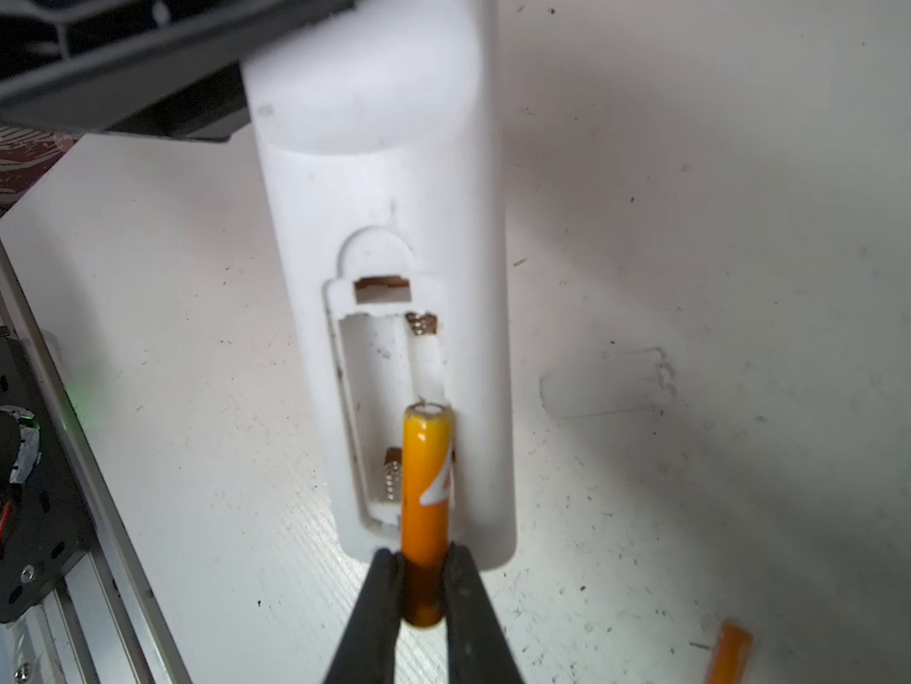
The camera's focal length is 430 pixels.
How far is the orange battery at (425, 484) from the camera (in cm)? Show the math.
Physical size ~ 4.4 cm
Edges: (419, 626), (429, 403)
Apparent size = sqrt((429 - 419)**2 + (626 - 403)**2) = 223 px
Depth = focal length * physical size / apparent size = 430 * 4.4 / 223 = 8.5 cm
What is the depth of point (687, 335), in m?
0.22
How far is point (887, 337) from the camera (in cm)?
19.5
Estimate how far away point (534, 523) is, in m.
0.21
